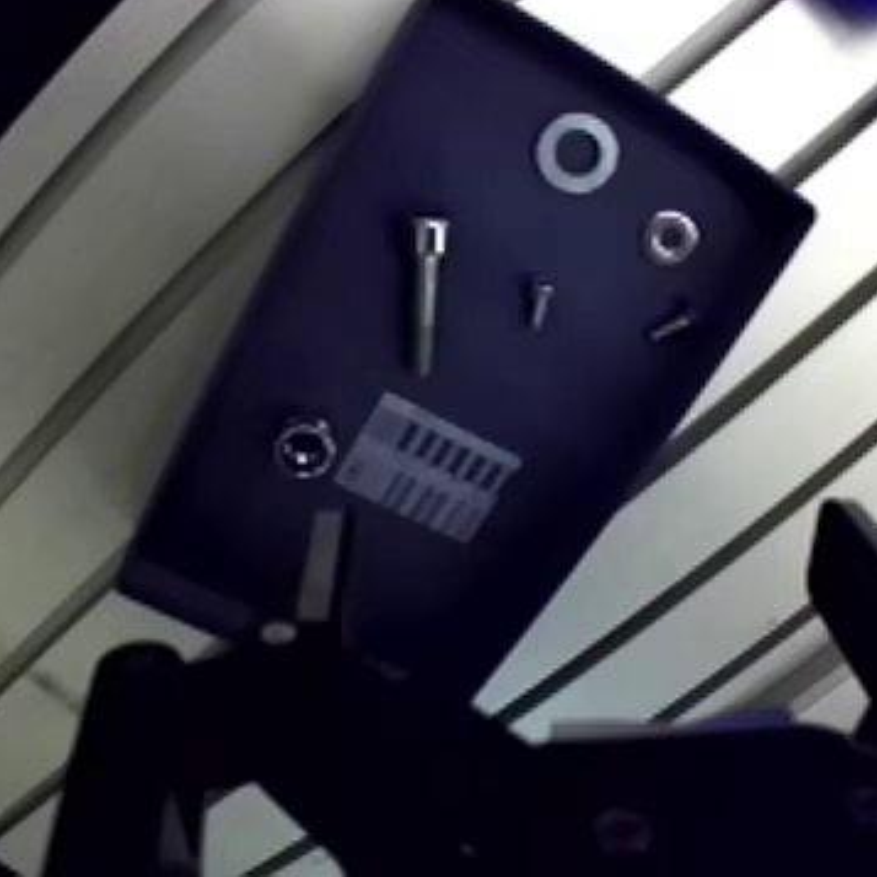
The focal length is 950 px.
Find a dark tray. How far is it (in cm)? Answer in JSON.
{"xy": [497, 453], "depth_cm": 30.0}
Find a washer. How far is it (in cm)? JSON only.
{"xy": [576, 124], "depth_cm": 25.4}
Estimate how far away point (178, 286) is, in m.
0.284
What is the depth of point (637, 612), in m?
0.347
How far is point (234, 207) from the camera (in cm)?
26.9
